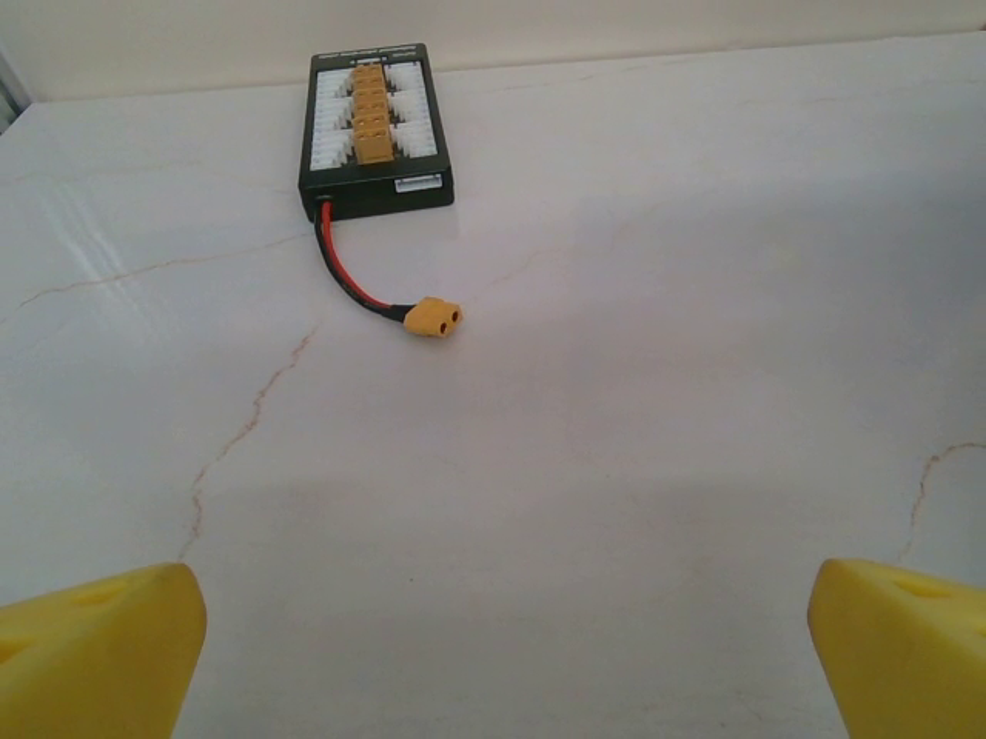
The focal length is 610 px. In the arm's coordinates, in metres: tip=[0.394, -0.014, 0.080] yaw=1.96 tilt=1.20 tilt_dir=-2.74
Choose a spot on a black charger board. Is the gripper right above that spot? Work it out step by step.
Black charger board: pixel (373, 131)
Where the gripper would land: (513, 707)
Gap right in the picture ≈ -0.058 m
Gap up in the picture ≈ 0.228 m
Picture right, in the arm's axes = (cos(yaw), sin(yaw)) = (cos(1.96), sin(1.96)) = (-0.379, 0.925)
Picture up, in the arm's axes = (-sin(yaw), cos(yaw)) = (-0.925, -0.379)
Move = gap right · picture right + gap up · picture up = -0.058 · (-0.379, 0.925) + 0.228 · (-0.925, -0.379) = (-0.189, -0.140) m
New position = tip + move = (0.394, -0.014) + (-0.189, -0.140) = (0.205, -0.154) m
Length of the move = √((-0.189)² + (-0.140)²) = 0.235 m
Lined up (within 0.02 m)? 0.235 ≥ 0.02, so no
